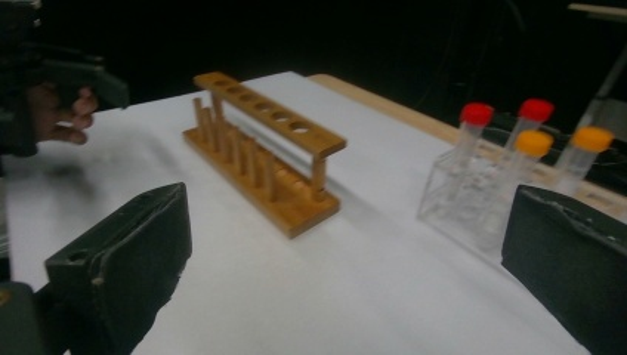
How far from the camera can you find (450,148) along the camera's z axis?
0.462 metres

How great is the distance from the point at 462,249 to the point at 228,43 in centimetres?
118.6

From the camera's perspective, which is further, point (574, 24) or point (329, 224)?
point (574, 24)

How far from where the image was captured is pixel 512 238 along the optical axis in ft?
0.274

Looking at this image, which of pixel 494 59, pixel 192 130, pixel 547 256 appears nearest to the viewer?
pixel 547 256

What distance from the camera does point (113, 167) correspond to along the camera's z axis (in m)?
0.391

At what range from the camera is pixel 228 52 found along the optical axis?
4.085 feet

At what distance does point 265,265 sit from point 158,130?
12.01 inches

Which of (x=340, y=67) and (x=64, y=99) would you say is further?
(x=340, y=67)

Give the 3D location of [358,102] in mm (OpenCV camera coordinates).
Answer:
(83, -135, 584)

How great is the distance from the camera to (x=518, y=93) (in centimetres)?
191.4

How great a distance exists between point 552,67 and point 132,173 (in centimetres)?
214.3

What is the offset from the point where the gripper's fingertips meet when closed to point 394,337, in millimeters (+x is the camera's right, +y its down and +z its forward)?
(50, 110, 118)

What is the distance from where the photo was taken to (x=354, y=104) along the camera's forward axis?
1.899ft

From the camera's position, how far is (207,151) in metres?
0.401

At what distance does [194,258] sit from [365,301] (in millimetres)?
152

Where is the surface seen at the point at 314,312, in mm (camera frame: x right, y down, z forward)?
(1, 103, 244)

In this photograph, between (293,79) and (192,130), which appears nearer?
(192,130)

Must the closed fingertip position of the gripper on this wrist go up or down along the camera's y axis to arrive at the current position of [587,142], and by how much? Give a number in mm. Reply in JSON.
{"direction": "up", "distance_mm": 32}

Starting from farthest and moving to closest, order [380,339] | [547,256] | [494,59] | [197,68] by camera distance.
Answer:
1. [494,59]
2. [197,68]
3. [380,339]
4. [547,256]

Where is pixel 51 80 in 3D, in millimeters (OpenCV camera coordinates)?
(-248, -91, 302)

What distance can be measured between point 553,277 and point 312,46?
1.658m

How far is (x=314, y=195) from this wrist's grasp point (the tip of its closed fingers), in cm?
21.4

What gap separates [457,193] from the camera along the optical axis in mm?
294

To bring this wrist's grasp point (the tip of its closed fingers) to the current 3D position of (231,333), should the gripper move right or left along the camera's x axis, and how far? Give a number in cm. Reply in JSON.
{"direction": "left", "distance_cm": 6.7}

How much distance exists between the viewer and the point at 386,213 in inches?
13.44

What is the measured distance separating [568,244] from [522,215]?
0.042ft
